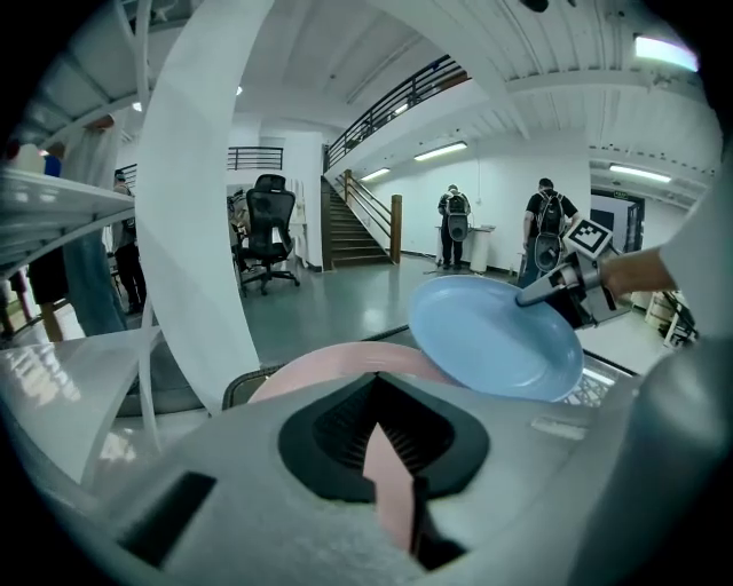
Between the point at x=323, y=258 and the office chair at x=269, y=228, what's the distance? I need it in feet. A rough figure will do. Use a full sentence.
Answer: The point at x=323, y=258 and the office chair at x=269, y=228 sit about 3 ft from each other.
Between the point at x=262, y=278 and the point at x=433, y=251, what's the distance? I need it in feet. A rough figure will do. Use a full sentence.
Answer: The point at x=262, y=278 and the point at x=433, y=251 sit about 11 ft from each other.
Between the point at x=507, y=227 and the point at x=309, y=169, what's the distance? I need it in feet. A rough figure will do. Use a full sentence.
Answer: The point at x=507, y=227 and the point at x=309, y=169 sit about 11 ft from each other.
